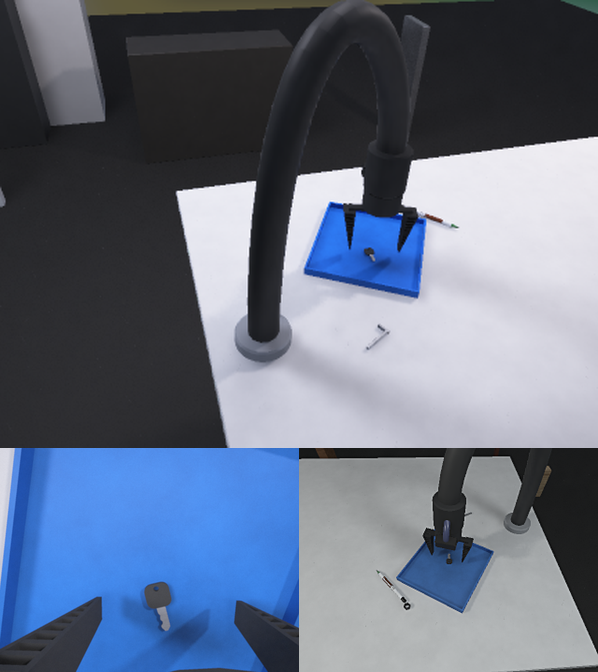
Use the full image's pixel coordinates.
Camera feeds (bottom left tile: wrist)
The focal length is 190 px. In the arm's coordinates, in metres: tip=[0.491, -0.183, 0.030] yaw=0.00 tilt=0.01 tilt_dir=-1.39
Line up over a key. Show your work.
Key: pixel (159, 600)
Where the gripper would land: (167, 602)
Gap right in the image ≈ -0.006 m
Gap up in the image ≈ 0.002 m
Image right, in the arm's axes = (cos(yaw), sin(yaw)) = (cos(0.00), sin(0.00)) = (1.000, 0.000)
Image up, in the arm's axes = (-sin(yaw), cos(yaw)) = (0.000, 1.000)
Move = gap right × image right + gap up × image up = -0.006 × (1.000, 0.000) + 0.002 × (0.000, 1.000) = (-0.006, 0.002) m
Target = tip + move = (0.491, -0.183) + (-0.006, 0.002) = (0.485, -0.181) m
Length of the move = √((-0.006)² + 0.002²) = 0.006 m
Lined up to begin with (within 0.02 m)? 0.006 < 0.02, so yes
